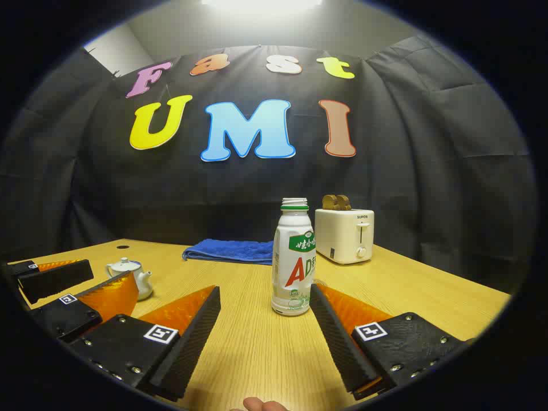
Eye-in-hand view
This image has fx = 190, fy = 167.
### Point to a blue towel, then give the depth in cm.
<230, 250>, 50.2 cm

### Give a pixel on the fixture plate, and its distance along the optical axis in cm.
This photo doesn't show any fixture plate.

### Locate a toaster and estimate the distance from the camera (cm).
<345, 234>, 44.0 cm

